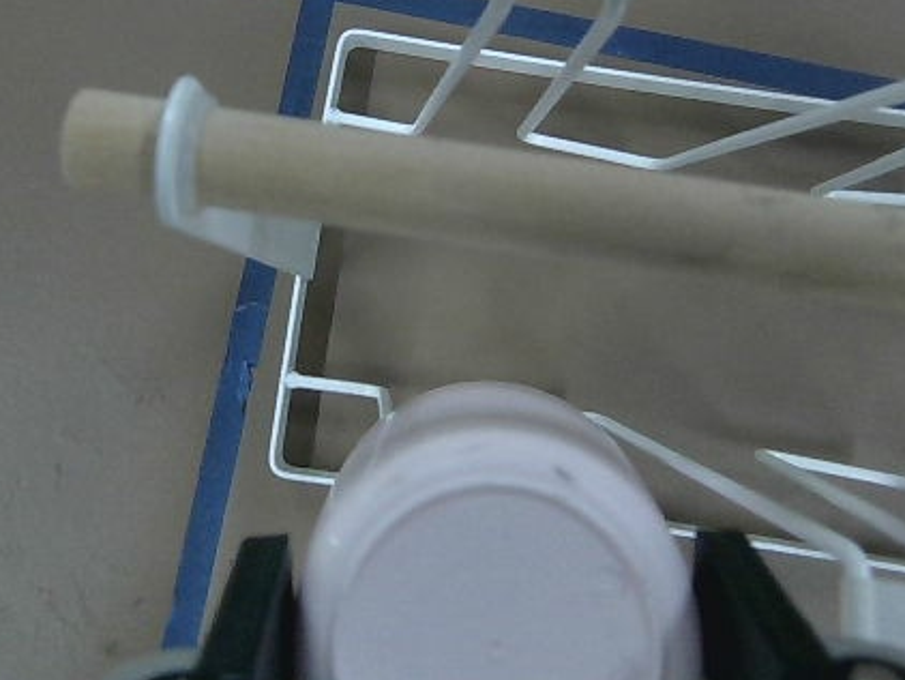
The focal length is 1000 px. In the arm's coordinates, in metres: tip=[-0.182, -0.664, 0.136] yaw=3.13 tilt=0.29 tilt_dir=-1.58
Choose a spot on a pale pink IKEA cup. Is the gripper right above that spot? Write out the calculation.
Pale pink IKEA cup: at (498, 578)
Where the gripper would land: (489, 582)
Offset right in the picture: about 0.000 m
Offset up in the picture: about 0.005 m
Picture right, in the arm's axes = (cos(yaw), sin(yaw)) = (cos(3.13), sin(3.13)) = (-1.000, 0.012)
Picture up, in the arm's axes = (-sin(yaw), cos(yaw)) = (-0.012, -1.000)
Move = offset right * picture right + offset up * picture up = 0.000 * (-1.000, 0.012) + 0.005 * (-0.012, -1.000) = (0.000, -0.005) m
Target = tip + move = (-0.182, -0.664) + (0.000, -0.005) = (-0.182, -0.669) m
Distance to move = sqrt(0.000^2 + (-0.005)^2) = 0.005 m
Lined up (within 0.02 m)? 0.005 < 0.02, so yes
